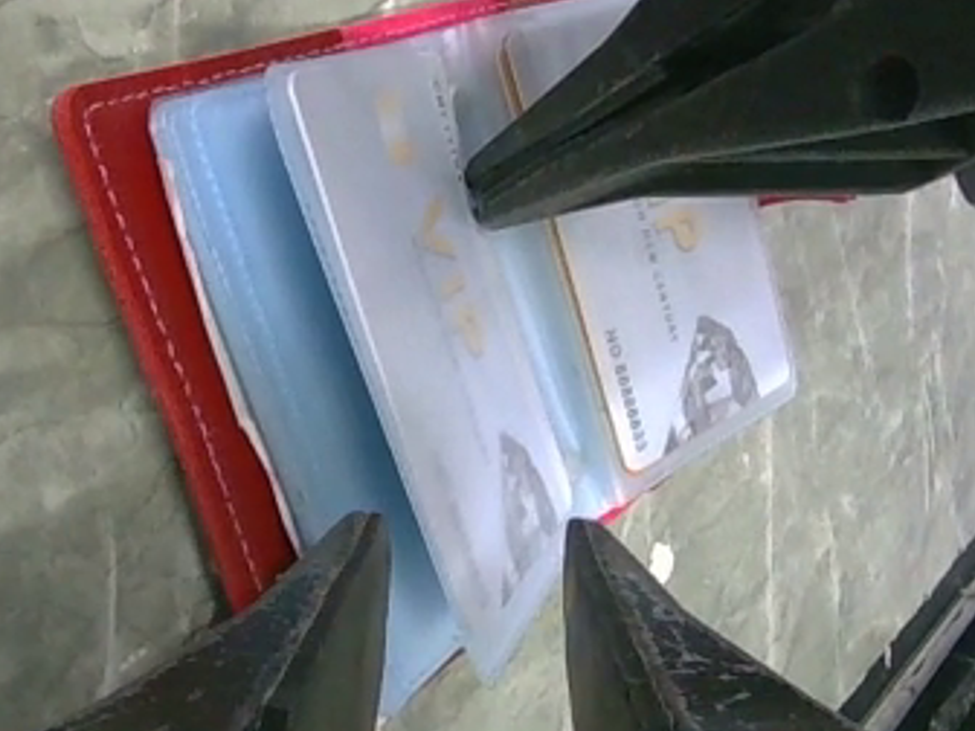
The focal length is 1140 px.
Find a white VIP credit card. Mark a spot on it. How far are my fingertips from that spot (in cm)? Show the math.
Where the fingertips would meet: at (494, 548), depth: about 14.9 cm
White VIP credit card: at (361, 120), depth: about 17.1 cm
Ahead = object depth - fingertip depth = 17.1 - 14.9 = 2.2 cm
Right of the fingertips: about -2.0 cm
Down from the fingertips: about -6.2 cm
Straight-line distance = sqrt(ahead^2 + right^2 + down^2) = sqrt(2.2^2 + (-2.0)^2 + (-6.2)^2) = 6.9 cm
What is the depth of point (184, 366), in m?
0.151
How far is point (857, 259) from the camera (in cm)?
32.4
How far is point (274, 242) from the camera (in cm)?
16.1
